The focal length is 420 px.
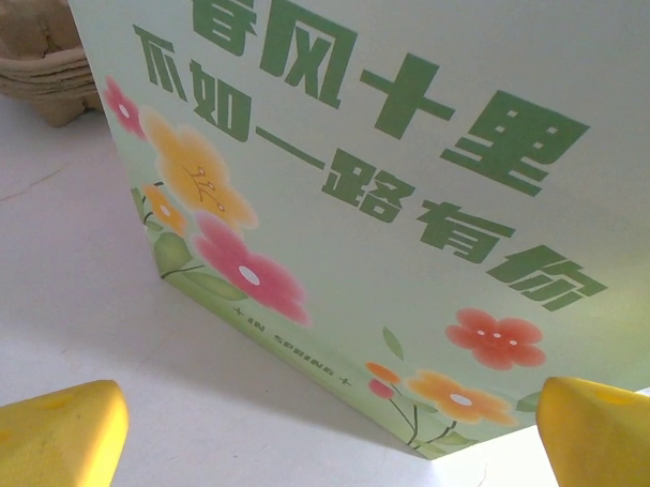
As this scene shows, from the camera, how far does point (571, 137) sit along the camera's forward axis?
0.066 m

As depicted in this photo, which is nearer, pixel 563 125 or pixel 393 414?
pixel 563 125

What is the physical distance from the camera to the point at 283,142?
0.369ft

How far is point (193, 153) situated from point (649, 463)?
139mm

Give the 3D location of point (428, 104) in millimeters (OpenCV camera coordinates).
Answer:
(19, -26, 78)

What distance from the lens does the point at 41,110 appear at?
1.037 feet

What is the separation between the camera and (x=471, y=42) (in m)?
0.065

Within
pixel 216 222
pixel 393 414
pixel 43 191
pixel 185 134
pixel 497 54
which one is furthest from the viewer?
pixel 43 191

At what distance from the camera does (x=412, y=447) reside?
247 mm

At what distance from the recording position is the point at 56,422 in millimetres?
73

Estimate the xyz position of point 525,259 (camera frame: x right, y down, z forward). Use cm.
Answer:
(4.5, 0.4, 9.4)

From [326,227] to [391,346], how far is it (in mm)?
61

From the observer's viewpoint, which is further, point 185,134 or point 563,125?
point 185,134

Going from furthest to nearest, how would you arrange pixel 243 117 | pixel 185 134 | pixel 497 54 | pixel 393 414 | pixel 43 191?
pixel 43 191
pixel 393 414
pixel 185 134
pixel 243 117
pixel 497 54

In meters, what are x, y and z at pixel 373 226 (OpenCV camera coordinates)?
(0.013, -0.005, 0.117)

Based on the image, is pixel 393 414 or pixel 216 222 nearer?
pixel 216 222

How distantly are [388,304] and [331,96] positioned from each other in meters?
0.075

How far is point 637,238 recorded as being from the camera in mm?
74

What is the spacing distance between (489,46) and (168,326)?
0.249 meters

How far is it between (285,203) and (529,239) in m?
0.072

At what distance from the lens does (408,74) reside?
0.077 metres

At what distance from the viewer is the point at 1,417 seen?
0.243ft

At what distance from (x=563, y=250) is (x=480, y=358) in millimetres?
61
